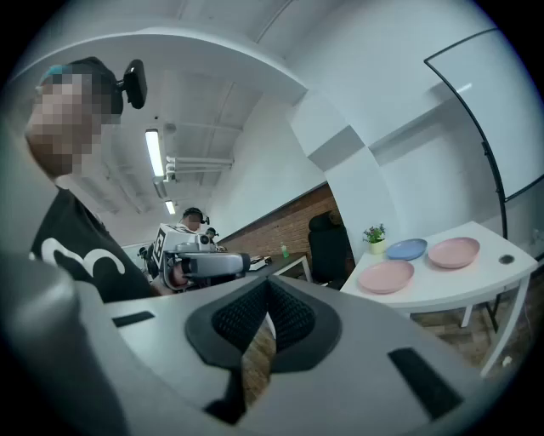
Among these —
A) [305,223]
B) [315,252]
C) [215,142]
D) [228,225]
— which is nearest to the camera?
[315,252]

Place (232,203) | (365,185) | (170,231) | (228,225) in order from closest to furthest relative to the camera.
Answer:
(170,231) < (365,185) < (232,203) < (228,225)

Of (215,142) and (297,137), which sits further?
(215,142)

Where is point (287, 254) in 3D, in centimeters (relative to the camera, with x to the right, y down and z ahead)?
(23.7, 55.3, 170.7)

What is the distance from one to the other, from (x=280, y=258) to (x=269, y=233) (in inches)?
23.30

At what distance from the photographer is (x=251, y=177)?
215.1 centimetres

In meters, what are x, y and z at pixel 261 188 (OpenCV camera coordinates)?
(-0.139, -0.388, 1.971)

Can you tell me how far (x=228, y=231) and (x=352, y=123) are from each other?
3.41 m

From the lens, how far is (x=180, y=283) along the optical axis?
165 mm

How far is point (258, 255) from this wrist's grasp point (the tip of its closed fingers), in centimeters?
262.3

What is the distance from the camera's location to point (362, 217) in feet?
2.87

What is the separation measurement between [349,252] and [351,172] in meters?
0.69

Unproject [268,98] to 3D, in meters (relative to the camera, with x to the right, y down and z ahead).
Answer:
(-0.032, -1.718, 1.550)

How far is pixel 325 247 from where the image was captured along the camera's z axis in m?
1.19

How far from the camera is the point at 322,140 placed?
877mm

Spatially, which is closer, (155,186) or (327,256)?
(327,256)

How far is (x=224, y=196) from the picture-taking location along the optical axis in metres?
3.23

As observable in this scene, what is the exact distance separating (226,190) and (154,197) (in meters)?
2.44

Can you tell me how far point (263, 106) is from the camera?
65.39 inches

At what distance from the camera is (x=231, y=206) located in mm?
2982

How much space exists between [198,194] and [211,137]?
2.34 metres

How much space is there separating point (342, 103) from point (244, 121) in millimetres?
1836

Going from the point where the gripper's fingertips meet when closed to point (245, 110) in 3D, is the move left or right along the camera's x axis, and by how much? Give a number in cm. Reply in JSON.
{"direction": "left", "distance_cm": 42.8}

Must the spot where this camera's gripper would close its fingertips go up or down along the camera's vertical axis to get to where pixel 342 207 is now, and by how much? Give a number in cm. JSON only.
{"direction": "up", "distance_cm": 10.6}

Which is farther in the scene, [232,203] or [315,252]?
[232,203]

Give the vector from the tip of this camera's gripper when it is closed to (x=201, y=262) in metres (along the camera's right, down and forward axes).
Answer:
(-0.083, 0.010, 0.043)

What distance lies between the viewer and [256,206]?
7.052 feet
